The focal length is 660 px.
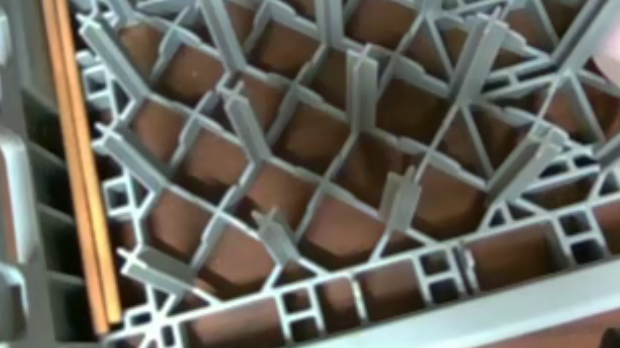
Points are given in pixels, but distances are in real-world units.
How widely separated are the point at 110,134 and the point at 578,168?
225mm

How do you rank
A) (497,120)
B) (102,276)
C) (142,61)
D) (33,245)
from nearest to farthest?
(33,245) → (102,276) → (497,120) → (142,61)

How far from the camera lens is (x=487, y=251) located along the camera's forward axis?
0.325 meters

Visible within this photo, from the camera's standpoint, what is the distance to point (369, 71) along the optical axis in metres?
0.269

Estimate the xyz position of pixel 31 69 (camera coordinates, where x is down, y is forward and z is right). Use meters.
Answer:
(-0.053, 0.324, -0.143)

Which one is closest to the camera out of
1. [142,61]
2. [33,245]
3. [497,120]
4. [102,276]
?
[33,245]

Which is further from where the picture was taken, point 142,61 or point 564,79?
point 142,61

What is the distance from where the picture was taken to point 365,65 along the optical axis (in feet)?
0.871

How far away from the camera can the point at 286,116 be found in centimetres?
34.2

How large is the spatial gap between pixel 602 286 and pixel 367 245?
0.105m

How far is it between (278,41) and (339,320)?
15.4 centimetres

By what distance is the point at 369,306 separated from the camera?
319 millimetres

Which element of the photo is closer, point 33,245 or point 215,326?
point 33,245

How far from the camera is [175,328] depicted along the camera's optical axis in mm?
313

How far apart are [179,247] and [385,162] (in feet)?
0.379

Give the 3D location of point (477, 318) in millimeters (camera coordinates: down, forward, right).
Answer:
(63, 294, 72)

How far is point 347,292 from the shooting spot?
1.052 feet

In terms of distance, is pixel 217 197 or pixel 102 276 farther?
pixel 217 197

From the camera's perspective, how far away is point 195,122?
33.8 centimetres

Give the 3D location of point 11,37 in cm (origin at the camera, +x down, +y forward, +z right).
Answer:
(-6.7, 31.0, -14.7)

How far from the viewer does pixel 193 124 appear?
337mm

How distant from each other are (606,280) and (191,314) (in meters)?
0.187

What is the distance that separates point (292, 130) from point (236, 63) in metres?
0.047
